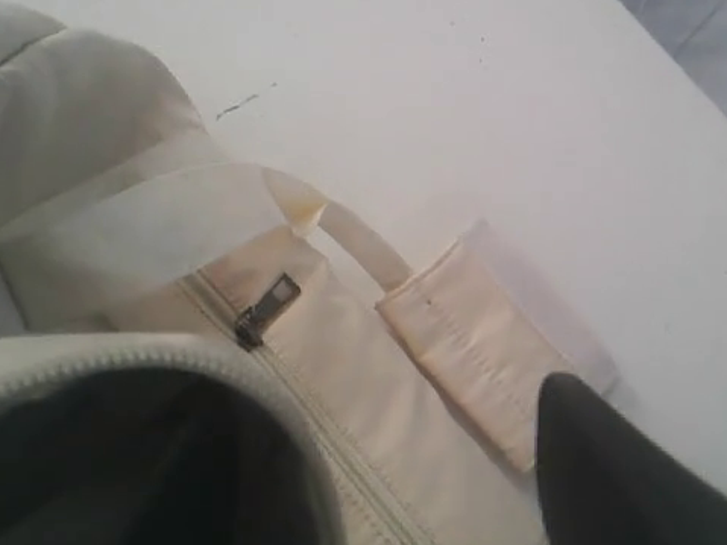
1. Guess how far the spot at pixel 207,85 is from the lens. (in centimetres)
41.7 centimetres
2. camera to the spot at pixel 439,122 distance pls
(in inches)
16.9 inches
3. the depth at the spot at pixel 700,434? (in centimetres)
38.8 centimetres
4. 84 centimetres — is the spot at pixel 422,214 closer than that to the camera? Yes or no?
yes
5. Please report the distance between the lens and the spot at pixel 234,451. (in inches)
4.6 inches
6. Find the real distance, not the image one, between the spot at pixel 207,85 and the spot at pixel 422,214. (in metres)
0.141 metres
